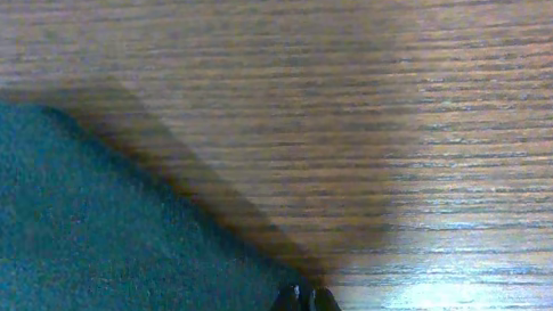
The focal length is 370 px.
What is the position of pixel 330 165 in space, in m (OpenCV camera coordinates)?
(0.014, 0.003, 0.094)

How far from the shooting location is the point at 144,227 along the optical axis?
0.322 ft

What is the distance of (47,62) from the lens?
10.3cm

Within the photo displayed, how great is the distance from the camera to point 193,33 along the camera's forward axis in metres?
0.097

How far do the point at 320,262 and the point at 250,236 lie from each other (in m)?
0.020

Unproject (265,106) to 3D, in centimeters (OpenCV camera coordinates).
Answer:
(-0.3, -1.2, 9.5)

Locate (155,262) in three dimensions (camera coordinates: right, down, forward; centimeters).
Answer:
(-3.1, 2.8, 9.8)

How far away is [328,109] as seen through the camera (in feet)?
0.305

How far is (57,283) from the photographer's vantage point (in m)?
0.102

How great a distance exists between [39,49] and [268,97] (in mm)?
62

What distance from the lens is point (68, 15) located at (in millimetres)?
101

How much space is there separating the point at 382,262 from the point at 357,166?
26 mm

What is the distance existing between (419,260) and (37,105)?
107 millimetres

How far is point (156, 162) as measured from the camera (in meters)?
0.100

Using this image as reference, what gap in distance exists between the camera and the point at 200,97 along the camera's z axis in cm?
9.7

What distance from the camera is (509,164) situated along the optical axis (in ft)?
0.287

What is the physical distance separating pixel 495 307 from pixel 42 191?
122mm
